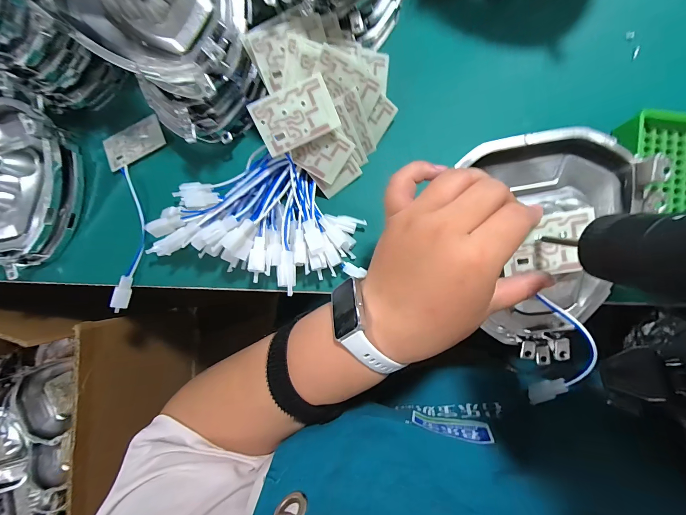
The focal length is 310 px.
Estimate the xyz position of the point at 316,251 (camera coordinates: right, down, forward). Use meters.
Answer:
(-0.022, -0.005, 0.248)

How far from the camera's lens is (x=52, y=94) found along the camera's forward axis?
0.941 feet

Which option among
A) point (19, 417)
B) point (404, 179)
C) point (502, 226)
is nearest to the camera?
point (502, 226)

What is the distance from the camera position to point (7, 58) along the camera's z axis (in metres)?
0.256

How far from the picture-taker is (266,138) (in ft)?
0.773

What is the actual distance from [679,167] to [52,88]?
1.790 feet

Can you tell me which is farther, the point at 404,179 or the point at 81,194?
the point at 81,194

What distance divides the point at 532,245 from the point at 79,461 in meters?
0.438

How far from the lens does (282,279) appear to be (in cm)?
25.1

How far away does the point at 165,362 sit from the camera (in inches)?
16.37

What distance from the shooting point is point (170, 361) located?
1.396ft

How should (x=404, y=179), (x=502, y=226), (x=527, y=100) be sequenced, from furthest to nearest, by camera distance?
(x=527, y=100)
(x=404, y=179)
(x=502, y=226)

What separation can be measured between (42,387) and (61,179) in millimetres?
529

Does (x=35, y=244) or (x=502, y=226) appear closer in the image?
(x=502, y=226)

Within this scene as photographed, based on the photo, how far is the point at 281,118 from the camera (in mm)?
233

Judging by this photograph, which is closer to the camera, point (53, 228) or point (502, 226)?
point (502, 226)

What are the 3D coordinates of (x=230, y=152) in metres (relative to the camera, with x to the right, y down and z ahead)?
(-0.110, -0.103, 0.300)

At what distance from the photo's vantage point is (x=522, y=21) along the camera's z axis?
28.4 cm

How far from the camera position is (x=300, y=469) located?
211mm

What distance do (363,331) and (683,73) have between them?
36.1 cm

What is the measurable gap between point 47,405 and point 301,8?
0.770 m

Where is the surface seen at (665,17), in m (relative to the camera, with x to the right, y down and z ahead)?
(0.289, -0.214, 0.274)

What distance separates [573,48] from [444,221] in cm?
25.3
